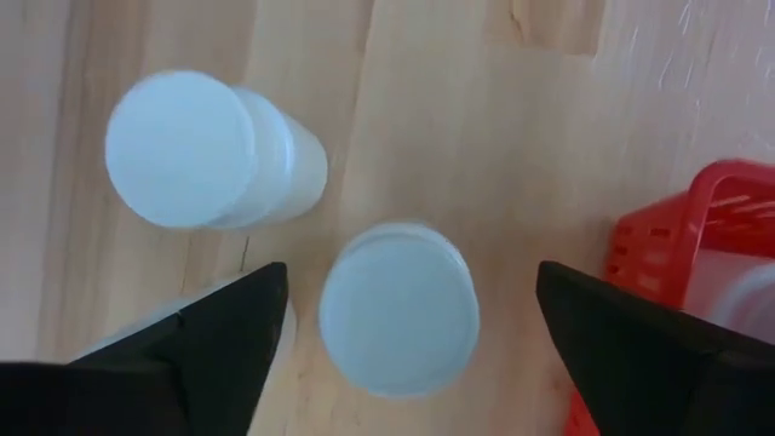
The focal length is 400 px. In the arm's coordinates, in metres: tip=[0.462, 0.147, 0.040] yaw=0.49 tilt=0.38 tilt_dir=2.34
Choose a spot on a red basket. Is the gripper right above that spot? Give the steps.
Red basket: at (717, 217)
Going straight down, the gripper lands at: (423, 281)
Offset right in the image ≈ 0.094 m
Offset up in the image ≈ 0.018 m
Image right, in the arm's axes = (cos(yaw), sin(yaw)) = (cos(0.49), sin(0.49)) = (0.882, 0.471)
Image up, in the arm's axes = (-sin(yaw), cos(yaw)) = (-0.471, 0.882)
Move = offset right * image right + offset up * image up = 0.094 * (0.882, 0.471) + 0.018 * (-0.471, 0.882) = (0.074, 0.060) m
New position = tip + move = (0.462, 0.147) + (0.074, 0.060) = (0.536, 0.207) m
Length of the move = sqrt(0.074^2 + 0.060^2) = 0.095 m
Lined up (within 0.02 m)? 0.095 >= 0.02, so no
